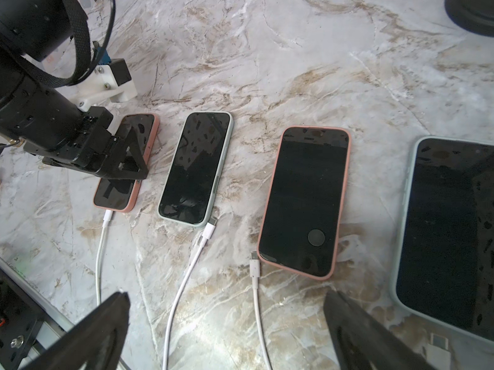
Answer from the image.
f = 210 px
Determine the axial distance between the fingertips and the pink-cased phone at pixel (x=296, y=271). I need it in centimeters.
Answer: around 8.1 cm
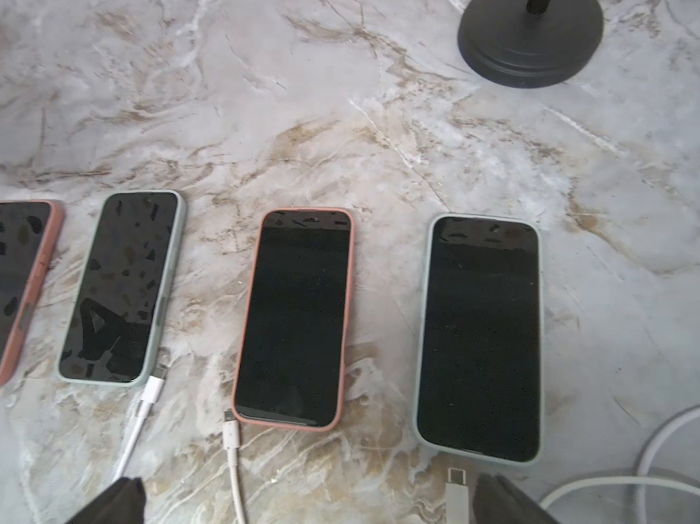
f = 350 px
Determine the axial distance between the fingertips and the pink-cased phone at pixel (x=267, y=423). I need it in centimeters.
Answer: around 10.6 cm
